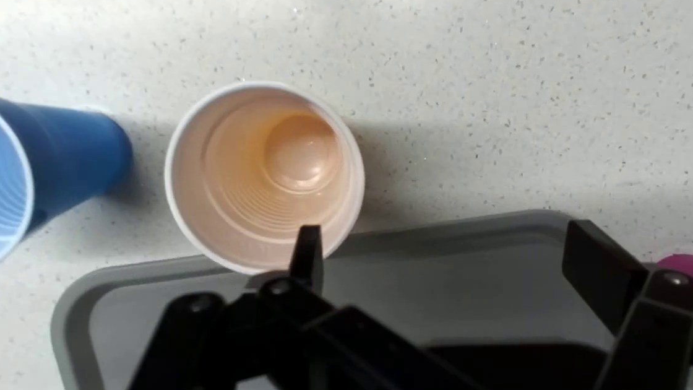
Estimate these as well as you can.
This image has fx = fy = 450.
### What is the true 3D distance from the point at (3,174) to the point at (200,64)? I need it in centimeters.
Straight-line distance, the point at (3,174) to the point at (200,64): 14.0 centimeters.

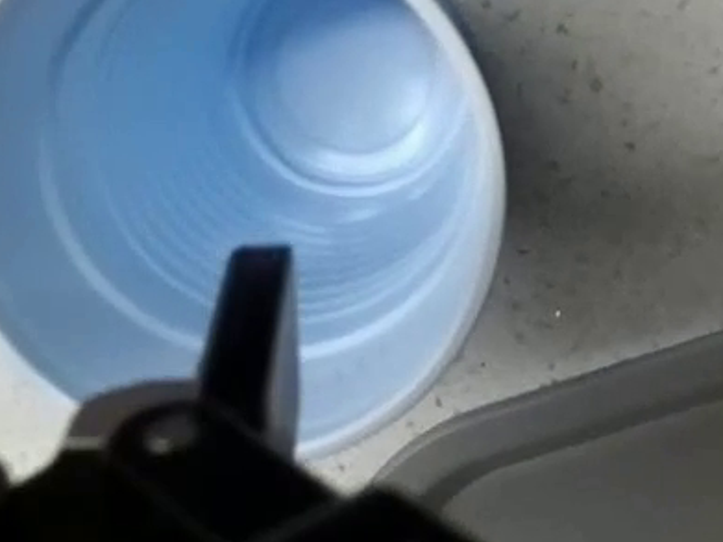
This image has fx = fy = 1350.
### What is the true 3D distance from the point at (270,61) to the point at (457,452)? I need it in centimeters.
Straight-line distance, the point at (270,61) to the point at (457,452): 10.3 centimeters.

